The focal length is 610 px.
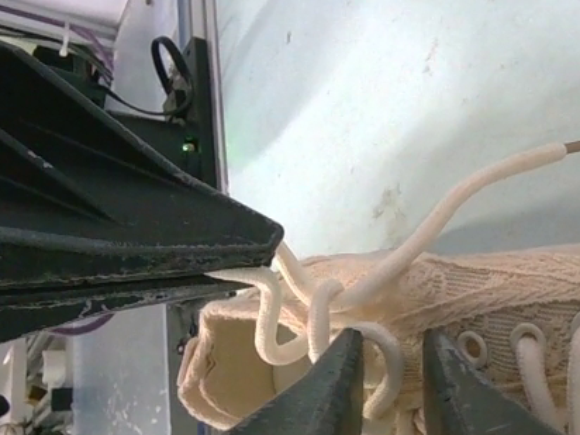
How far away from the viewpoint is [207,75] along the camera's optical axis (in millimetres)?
485

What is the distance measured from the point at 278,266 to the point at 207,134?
312 mm

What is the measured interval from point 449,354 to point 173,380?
38.7cm

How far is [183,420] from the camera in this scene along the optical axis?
44.7cm

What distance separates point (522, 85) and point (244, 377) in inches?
5.47

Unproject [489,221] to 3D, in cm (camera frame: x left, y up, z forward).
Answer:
(-7.1, -0.1, 20.9)

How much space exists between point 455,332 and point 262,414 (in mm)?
61

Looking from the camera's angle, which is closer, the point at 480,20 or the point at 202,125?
the point at 480,20

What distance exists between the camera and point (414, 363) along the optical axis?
144mm

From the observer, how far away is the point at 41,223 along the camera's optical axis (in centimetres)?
13.5

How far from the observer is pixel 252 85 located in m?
0.414

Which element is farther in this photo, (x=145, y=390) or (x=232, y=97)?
(x=145, y=390)

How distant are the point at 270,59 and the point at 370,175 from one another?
0.473ft

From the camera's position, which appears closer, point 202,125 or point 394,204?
point 394,204

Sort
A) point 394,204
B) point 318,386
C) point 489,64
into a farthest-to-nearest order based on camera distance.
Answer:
point 394,204 > point 489,64 > point 318,386

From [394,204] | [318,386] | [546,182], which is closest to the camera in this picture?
[318,386]

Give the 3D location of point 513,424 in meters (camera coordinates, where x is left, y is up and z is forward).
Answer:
(-0.031, -0.029, 0.079)

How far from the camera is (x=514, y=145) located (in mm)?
202

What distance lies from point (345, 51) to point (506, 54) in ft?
0.375

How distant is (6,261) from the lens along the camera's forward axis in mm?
123

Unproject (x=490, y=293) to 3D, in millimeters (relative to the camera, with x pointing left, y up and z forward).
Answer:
(-45, -17, 131)

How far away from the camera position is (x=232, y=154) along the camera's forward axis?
0.431 m

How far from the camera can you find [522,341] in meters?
0.124
